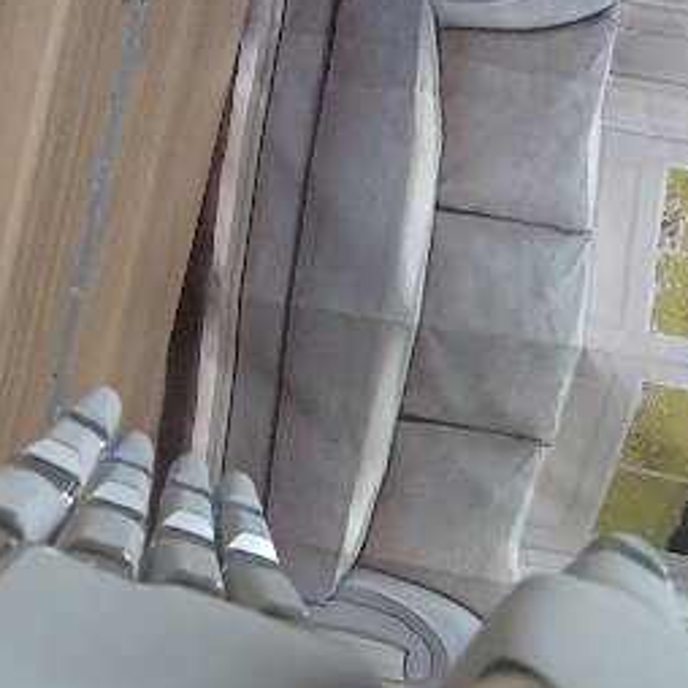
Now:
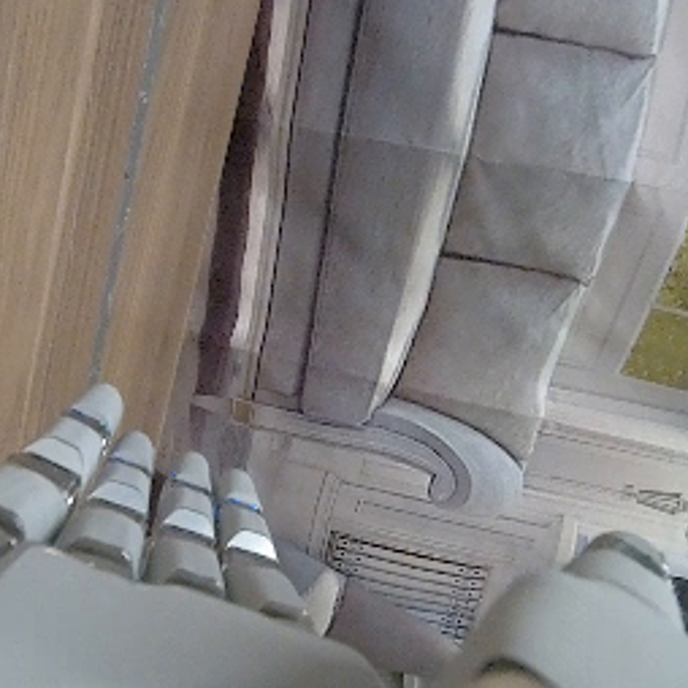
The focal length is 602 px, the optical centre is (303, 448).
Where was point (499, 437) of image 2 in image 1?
[474, 605]
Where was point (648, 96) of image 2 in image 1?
[589, 267]
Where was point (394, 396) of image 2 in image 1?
[359, 566]
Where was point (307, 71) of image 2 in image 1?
[255, 245]
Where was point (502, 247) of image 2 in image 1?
[460, 410]
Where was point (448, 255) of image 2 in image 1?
[406, 418]
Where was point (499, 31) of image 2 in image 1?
[441, 209]
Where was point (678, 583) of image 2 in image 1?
out of view
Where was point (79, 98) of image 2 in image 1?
out of view
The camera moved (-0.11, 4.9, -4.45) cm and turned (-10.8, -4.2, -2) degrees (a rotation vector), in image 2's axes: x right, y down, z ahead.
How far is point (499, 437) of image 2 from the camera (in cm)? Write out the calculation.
In image 1: (474, 605)
Lens distortion: small, but non-square pixels can throw off triangulation
Depth ≈ 64.9 cm
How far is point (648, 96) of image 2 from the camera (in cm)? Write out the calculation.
In image 1: (589, 267)
Lens distortion: small, but non-square pixels can throw off triangulation
Depth ≈ 53.4 cm
